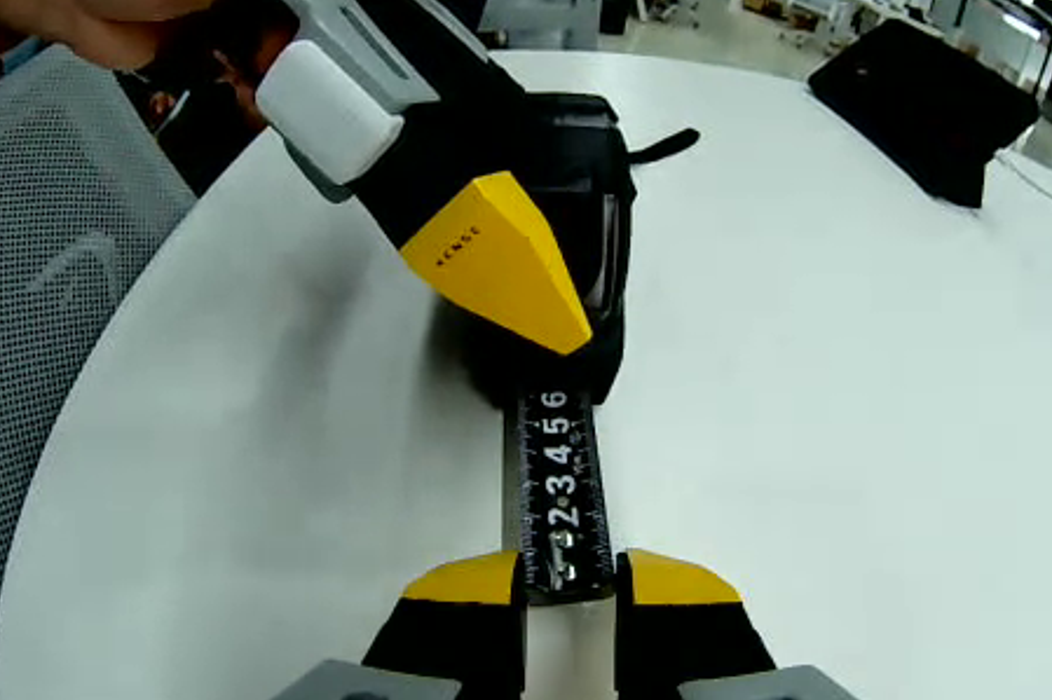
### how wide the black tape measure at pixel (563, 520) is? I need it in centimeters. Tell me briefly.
Close to 2.0cm.

